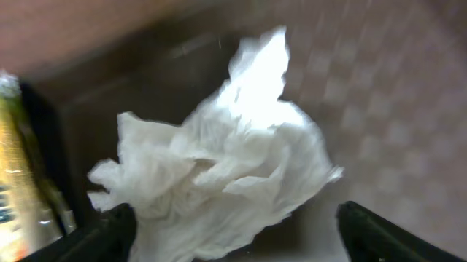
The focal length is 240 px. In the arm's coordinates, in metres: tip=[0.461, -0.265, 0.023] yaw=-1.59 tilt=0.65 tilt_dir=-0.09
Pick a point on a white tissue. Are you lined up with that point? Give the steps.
White tissue: pixel (213, 177)
Where the gripper would land if lowered vertically: (232, 214)
Offset right in the picture ≈ -0.008 m
Offset up in the picture ≈ 0.015 m
Picture right, in the arm's axes = (cos(yaw), sin(yaw)) = (cos(-1.59), sin(-1.59)) = (-0.019, -1.000)
Picture up, in the arm's axes = (-sin(yaw), cos(yaw)) = (1.000, -0.019)
Move = offset right · picture right + offset up · picture up = -0.008 · (-0.019, -1.000) + 0.015 · (1.000, -0.019) = (0.015, 0.008) m
Target = tip + move = (0.461, -0.265) + (0.015, 0.008) = (0.476, -0.257) m
Distance to move = √(0.015² + 0.008²) = 0.017 m
Lined up (within 0.02 m)? 0.017 < 0.02, so yes
